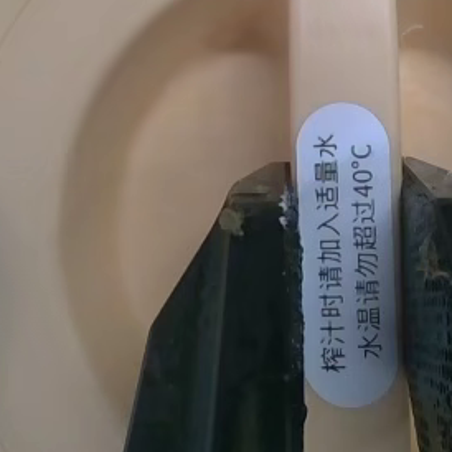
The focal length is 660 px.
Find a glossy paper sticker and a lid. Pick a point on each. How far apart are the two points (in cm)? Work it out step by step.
Glossy paper sticker: pixel (348, 251), depth ≈ 9.1 cm
Lid: pixel (162, 111), depth ≈ 11.8 cm
Offset in the image plane ≈ 3.6 cm
Depth offset = 11.8 - 9.1 = 2.7 cm
Total distance = sqrt(offset in the image plane^2 + depth offset^2) = sqrt(3.6^2 + 2.7^2) = 4.5 cm
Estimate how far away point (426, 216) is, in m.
0.081
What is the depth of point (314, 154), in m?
0.093
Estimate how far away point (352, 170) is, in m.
0.092
